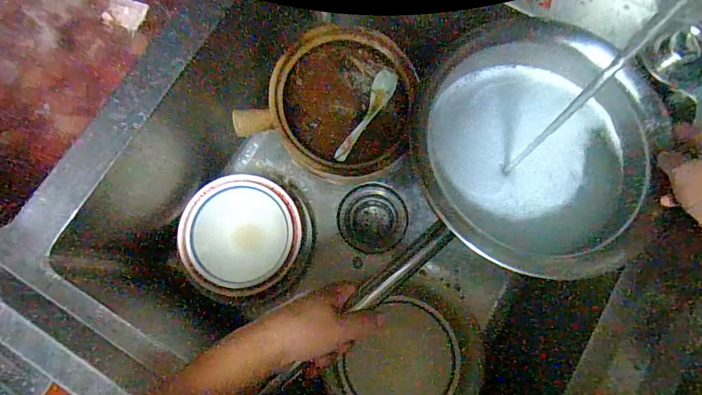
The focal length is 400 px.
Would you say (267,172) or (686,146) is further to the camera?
(267,172)

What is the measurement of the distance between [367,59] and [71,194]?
434mm

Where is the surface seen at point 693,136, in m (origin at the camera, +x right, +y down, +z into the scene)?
(0.342, -0.061, 0.404)

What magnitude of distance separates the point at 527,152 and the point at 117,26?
532 millimetres

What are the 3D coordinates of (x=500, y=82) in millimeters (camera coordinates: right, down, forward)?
(175, -135, 475)

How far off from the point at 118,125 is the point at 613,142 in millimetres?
532

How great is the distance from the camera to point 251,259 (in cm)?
60.9

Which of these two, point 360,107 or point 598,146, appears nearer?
point 598,146

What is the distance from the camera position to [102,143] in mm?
415

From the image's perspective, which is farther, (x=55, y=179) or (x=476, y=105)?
(x=476, y=105)

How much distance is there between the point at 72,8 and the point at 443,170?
1.856 feet

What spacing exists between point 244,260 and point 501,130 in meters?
0.398

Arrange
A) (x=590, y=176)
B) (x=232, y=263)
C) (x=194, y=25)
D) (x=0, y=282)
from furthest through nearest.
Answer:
(x=232, y=263) > (x=194, y=25) > (x=590, y=176) > (x=0, y=282)

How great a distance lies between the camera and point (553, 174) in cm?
45.2

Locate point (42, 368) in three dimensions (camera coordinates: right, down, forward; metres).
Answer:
(-0.278, 0.153, 0.364)

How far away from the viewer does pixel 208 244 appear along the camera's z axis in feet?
1.903

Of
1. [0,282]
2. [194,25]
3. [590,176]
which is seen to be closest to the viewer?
[0,282]

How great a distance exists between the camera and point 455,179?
457mm

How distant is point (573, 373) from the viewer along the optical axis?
1.248ft

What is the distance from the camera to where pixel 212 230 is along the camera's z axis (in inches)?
23.05

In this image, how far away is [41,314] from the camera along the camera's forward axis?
379 millimetres

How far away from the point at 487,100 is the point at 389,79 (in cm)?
21.3

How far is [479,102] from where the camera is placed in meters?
0.473
